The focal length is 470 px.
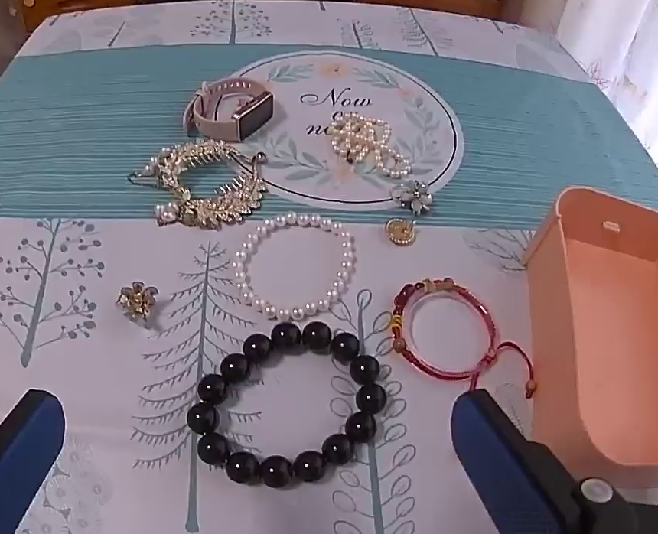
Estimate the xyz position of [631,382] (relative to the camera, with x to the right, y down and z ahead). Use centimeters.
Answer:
(19.7, 7.4, 25.0)

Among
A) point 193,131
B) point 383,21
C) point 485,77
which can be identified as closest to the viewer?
point 193,131

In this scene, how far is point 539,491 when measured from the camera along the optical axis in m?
0.071

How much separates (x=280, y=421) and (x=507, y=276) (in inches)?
6.66

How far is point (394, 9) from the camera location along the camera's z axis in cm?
50.7

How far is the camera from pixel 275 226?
0.944ft

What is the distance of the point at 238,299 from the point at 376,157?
15.1cm

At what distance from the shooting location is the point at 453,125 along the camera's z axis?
0.375 meters

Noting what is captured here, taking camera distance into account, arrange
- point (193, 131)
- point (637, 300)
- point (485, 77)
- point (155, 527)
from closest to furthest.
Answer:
1. point (155, 527)
2. point (637, 300)
3. point (193, 131)
4. point (485, 77)

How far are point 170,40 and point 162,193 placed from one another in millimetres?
220

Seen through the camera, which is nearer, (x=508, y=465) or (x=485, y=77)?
(x=508, y=465)

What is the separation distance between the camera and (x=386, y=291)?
0.893 ft

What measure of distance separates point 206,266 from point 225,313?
0.033 meters

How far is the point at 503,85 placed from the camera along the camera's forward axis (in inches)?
16.96

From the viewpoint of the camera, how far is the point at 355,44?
0.440 metres

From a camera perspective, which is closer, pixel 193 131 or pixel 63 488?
pixel 63 488

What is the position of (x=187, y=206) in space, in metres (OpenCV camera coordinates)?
(-0.087, -0.038, 0.282)

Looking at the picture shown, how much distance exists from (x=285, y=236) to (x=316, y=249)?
0.071 feet

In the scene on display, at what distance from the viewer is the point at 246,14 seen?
0.465 meters

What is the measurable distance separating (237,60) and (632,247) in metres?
0.375

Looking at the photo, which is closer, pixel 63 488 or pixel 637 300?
pixel 63 488

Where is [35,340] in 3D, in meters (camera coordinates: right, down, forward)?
(-0.163, 0.043, 0.225)

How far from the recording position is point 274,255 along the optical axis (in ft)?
0.913
